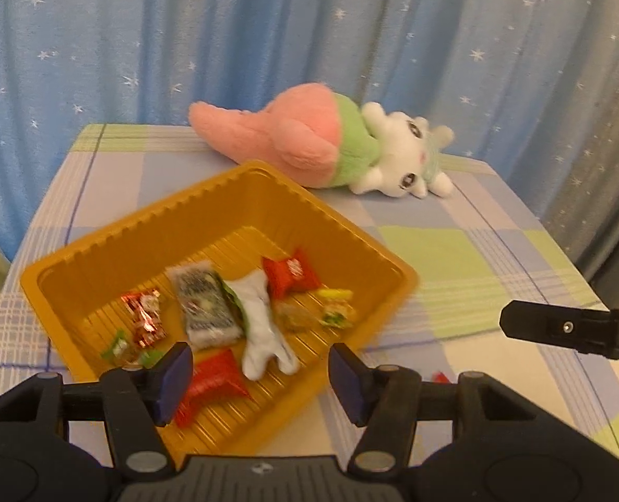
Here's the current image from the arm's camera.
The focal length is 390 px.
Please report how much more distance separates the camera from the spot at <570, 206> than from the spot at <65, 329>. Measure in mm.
~953 mm
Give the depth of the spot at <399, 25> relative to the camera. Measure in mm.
~592 mm
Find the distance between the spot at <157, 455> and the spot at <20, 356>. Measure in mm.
~292 mm
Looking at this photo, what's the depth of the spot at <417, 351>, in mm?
~371 mm
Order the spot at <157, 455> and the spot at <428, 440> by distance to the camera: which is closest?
the spot at <157, 455>
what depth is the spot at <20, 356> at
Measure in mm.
~252 mm
